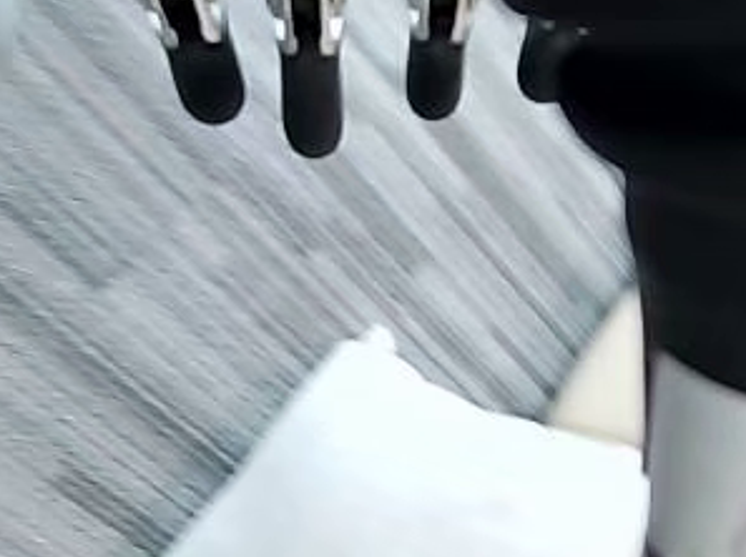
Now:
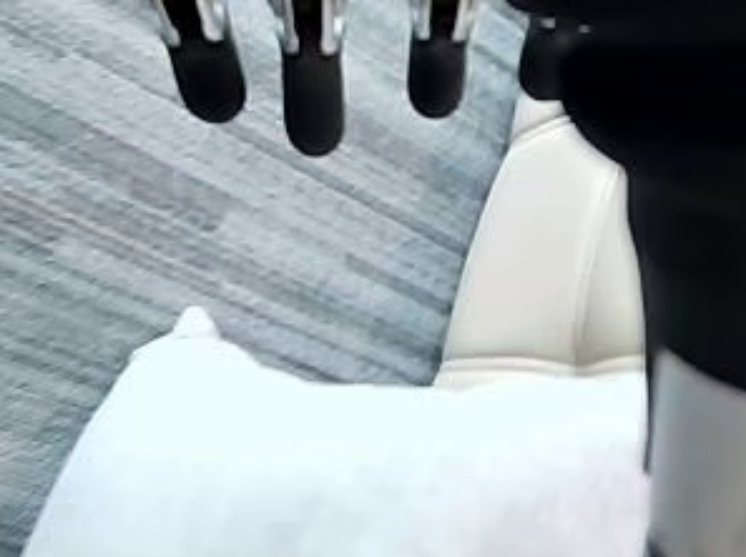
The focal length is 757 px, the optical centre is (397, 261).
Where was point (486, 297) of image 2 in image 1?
[588, 388]
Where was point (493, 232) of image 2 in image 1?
[603, 342]
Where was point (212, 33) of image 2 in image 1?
on the gripper
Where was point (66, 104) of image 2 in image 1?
[353, 161]
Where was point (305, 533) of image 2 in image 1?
[509, 488]
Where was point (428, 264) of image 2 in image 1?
[543, 350]
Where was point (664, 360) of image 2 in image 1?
on the gripper
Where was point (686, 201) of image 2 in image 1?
on the gripper
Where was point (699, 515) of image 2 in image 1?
on the gripper
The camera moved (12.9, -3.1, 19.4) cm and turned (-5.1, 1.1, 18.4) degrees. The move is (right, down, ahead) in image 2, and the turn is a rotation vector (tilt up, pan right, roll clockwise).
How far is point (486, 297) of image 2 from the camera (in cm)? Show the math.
Match in image 1: (588, 388)
Lens distortion: small
Without the rotation = (588, 388) rotated by (5.1, -1.1, -18.4) degrees = (591, 257)
Shift in x = 591 - 486 = 105 px
Pixels from centre = 591 - 397 = 194 px
Depth = (focal length · move right - pixels from centre · move ahead) / shift = (757 · 12.9 - 194 · 19.4) / 105 = (9765.3 - 3763.6) / 105 = 6001.7 / 105 = 57.2 cm
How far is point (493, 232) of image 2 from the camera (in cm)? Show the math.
Match in image 1: (603, 342)
Lens distortion: small
Without the rotation = (603, 342) rotated by (5.1, -1.1, -18.4) degrees = (592, 209)
Shift in x = 592 - 493 = 99 px
Pixels from centre = 592 - 397 = 195 px
Depth = (focal length · move right - pixels from centre · move ahead) / shift = (757 · 12.9 - 195 · 19.4) / 99 = (9765.3 - 3783) / 99 = 5982.3 / 99 = 60.4 cm
